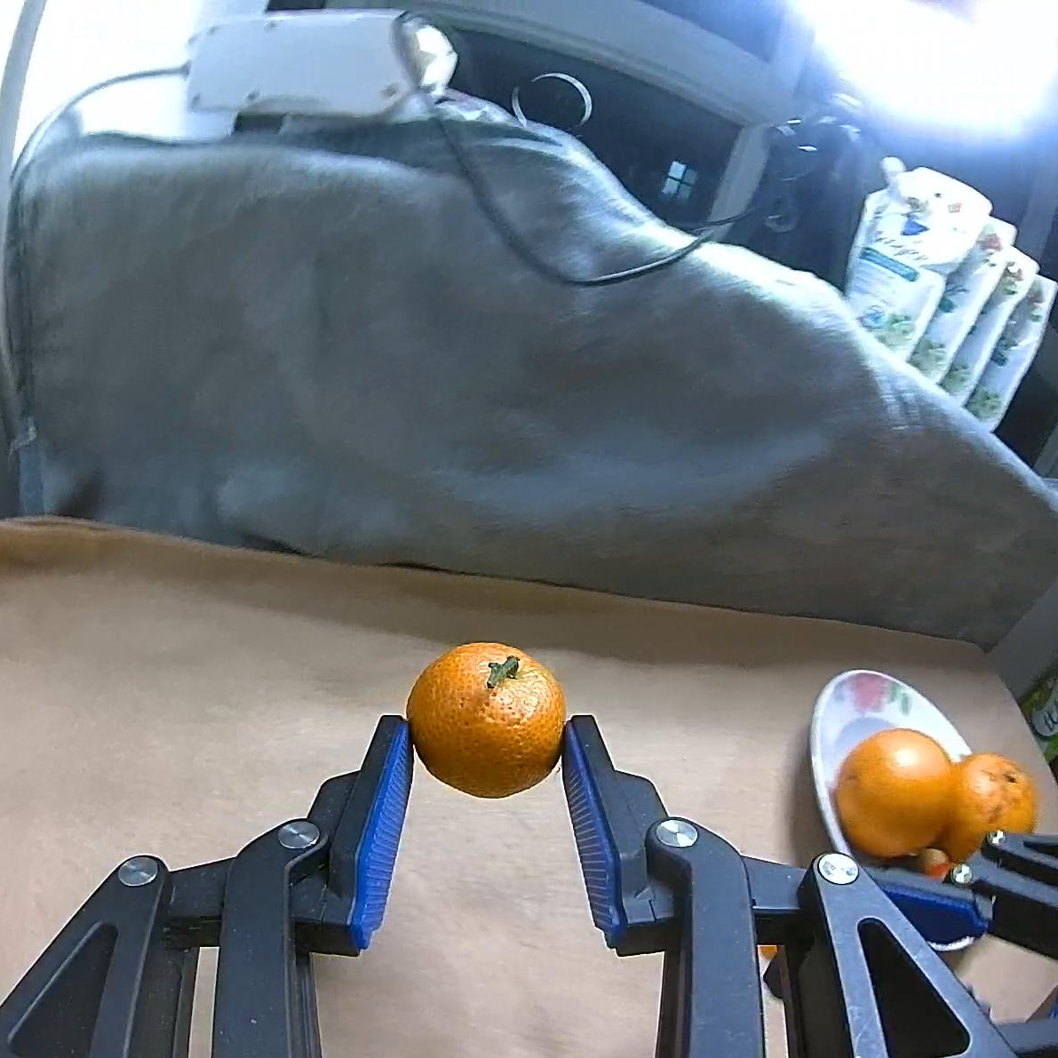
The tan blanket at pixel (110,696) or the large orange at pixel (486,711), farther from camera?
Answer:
The tan blanket.
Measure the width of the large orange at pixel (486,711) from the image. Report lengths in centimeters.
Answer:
3.4cm.
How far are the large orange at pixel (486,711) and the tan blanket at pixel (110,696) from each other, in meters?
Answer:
0.166m.
